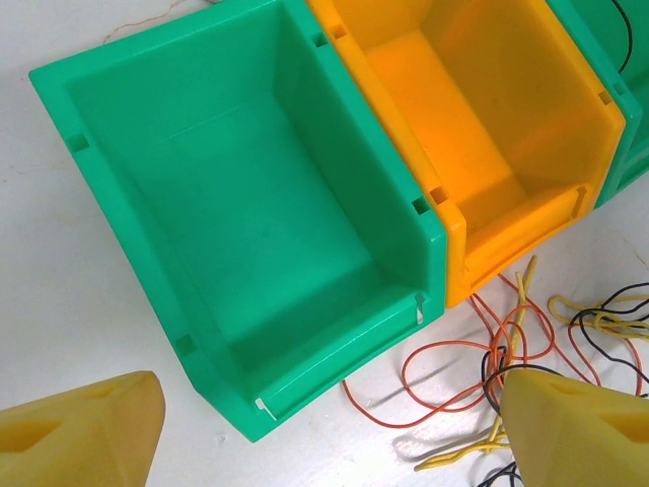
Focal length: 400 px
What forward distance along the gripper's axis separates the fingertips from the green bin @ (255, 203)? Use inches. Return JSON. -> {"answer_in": 6.1}
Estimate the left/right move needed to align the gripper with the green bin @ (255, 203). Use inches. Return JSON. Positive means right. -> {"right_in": -1.7}
